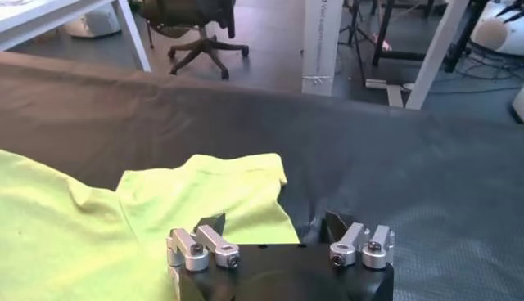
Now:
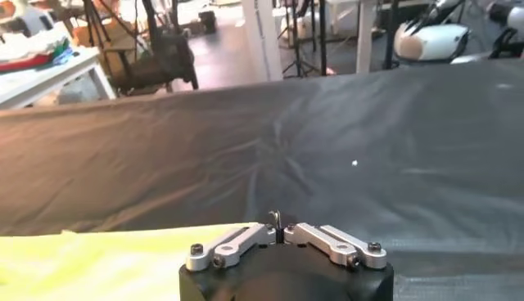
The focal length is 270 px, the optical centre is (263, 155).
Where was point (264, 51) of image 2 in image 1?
[323, 18]
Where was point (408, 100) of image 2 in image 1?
out of view
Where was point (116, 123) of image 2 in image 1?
[116, 117]
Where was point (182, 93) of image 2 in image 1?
[212, 85]
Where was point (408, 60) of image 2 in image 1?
[482, 49]
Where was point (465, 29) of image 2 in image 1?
out of view
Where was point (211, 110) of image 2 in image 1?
[247, 132]
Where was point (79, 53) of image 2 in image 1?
out of view
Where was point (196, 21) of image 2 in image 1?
out of view
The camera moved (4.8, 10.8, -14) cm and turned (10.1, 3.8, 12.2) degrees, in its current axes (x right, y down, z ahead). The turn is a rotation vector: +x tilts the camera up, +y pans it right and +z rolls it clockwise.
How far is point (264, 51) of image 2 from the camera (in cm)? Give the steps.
In image 1: (323, 18)
Lens distortion: small
With the camera's turn undone = (323, 18) rotated by (-10.1, -3.8, -12.2) degrees = (278, 67)
Shift in y = 67 - 51 = 16 px
Pixels from centre = 67 - 155 = -88 px
Depth = (focal length · move down - pixels from centre · move ahead) / shift = (270 · 10.8 - (-88) · (-14)) / 16 = (2916 - 1232) / 16 = 1684 / 16 = 105.2 cm
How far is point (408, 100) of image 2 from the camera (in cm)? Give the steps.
In image 1: out of view, so can't triangulate
Depth by eye ≈ 37.6 cm
